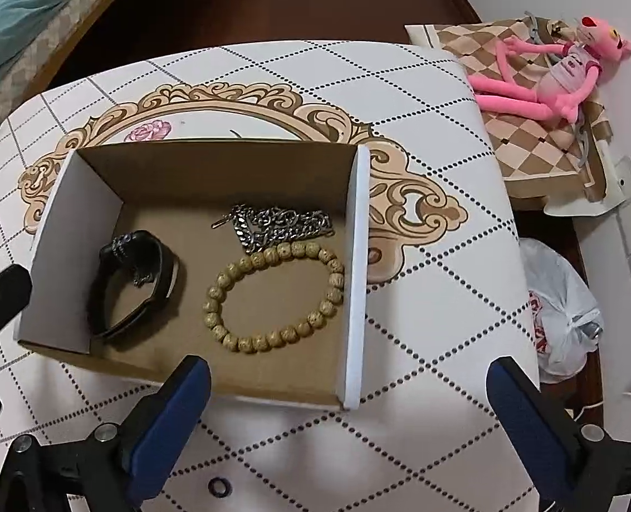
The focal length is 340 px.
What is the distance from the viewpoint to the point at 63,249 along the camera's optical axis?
0.549 ft

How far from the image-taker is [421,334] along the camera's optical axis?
0.640 ft

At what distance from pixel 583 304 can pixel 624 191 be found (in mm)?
232

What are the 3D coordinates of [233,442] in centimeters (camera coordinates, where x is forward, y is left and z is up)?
(17.6, 5.0, -10.8)

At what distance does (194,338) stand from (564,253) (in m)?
0.748

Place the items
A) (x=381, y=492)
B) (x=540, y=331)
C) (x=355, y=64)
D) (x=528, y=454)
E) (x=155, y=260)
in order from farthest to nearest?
(x=540, y=331) > (x=355, y=64) > (x=155, y=260) > (x=381, y=492) > (x=528, y=454)

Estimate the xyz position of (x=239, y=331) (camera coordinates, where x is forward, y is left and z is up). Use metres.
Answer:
(0.197, 0.045, -0.044)

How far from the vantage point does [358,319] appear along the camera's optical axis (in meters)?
0.129

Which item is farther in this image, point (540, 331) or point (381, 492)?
point (540, 331)

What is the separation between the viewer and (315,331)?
0.642 feet

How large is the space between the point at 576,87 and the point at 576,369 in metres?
0.539

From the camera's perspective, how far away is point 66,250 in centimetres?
17.0

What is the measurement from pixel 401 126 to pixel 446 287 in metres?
0.132

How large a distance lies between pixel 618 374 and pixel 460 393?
57.4cm

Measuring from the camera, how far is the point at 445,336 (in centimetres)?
19.4

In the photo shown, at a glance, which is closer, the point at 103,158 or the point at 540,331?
the point at 103,158

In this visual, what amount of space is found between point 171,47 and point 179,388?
4.132ft

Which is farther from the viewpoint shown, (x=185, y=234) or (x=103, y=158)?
(x=185, y=234)

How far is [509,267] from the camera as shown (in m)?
0.207

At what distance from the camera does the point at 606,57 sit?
0.377 meters

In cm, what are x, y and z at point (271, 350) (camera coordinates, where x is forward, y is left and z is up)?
(19.3, 2.6, -5.4)

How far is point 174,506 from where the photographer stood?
0.160m

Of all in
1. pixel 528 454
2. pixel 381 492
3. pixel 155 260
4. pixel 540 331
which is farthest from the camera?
pixel 540 331
